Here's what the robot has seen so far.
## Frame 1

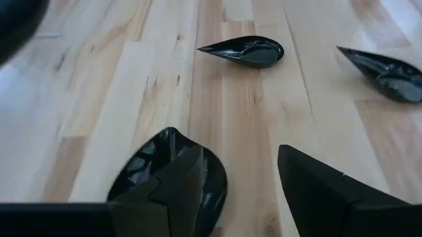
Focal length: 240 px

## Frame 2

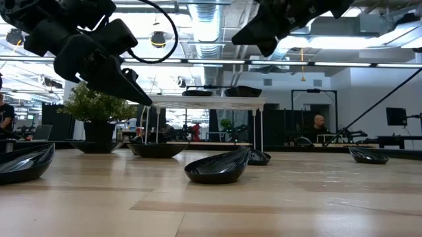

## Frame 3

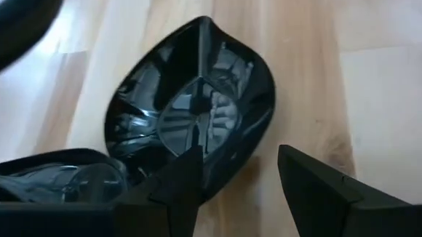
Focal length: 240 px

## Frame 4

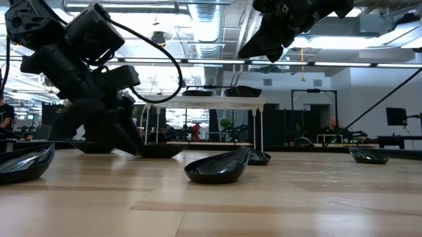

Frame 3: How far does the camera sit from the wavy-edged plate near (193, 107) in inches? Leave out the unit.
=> 5.3
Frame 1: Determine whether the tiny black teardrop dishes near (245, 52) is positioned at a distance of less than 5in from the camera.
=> no
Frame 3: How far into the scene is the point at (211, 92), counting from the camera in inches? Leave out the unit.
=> 5.2
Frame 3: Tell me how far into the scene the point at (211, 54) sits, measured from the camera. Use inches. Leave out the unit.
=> 5.4
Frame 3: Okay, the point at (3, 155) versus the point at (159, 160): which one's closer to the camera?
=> point at (159, 160)
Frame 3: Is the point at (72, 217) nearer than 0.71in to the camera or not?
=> no
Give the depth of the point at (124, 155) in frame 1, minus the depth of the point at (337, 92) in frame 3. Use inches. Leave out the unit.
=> 4.1
